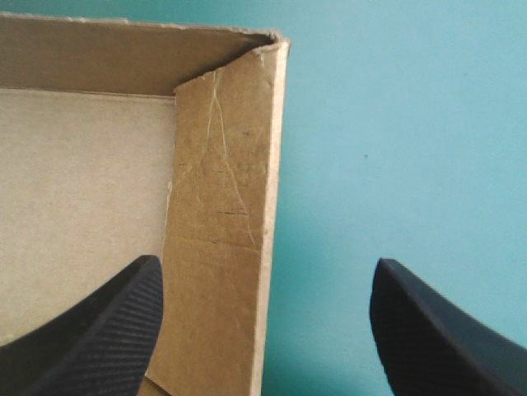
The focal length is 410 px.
[request] my fingertips and the brown board box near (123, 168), less than 100 millimeters apart? Return a boolean.
[reply] false
